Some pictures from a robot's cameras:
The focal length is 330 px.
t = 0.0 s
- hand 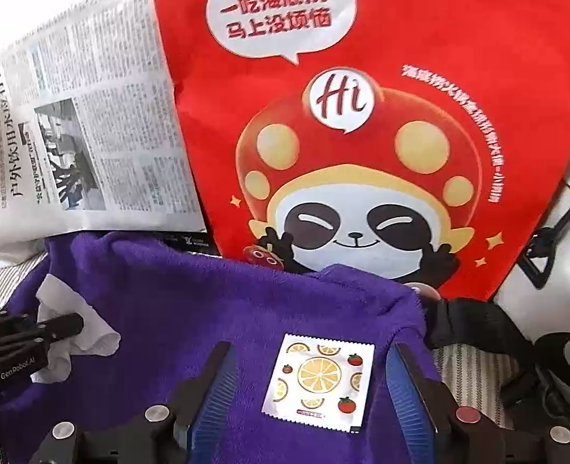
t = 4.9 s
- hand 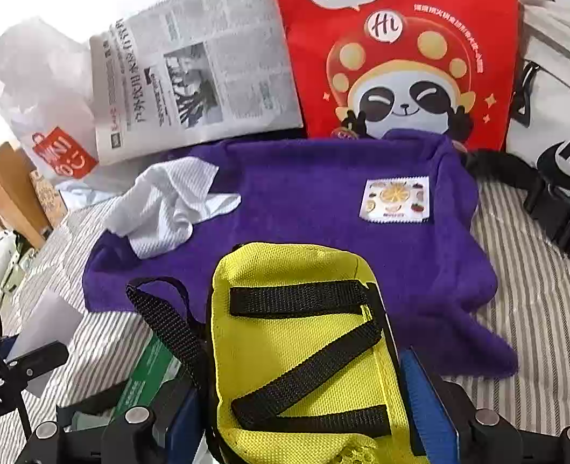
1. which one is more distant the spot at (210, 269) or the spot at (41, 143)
the spot at (41, 143)
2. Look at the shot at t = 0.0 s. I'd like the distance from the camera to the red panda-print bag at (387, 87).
144 millimetres
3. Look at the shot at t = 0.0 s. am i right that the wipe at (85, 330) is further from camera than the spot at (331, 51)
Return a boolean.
true
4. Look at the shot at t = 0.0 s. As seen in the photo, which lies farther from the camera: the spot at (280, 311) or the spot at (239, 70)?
the spot at (280, 311)
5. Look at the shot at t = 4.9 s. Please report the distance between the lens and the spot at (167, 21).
314 millimetres
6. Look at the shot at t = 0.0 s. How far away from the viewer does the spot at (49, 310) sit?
219 millimetres
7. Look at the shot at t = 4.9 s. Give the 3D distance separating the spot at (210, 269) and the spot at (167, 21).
292 millimetres
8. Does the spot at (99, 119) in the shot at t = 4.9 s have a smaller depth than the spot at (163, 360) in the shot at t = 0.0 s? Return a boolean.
false
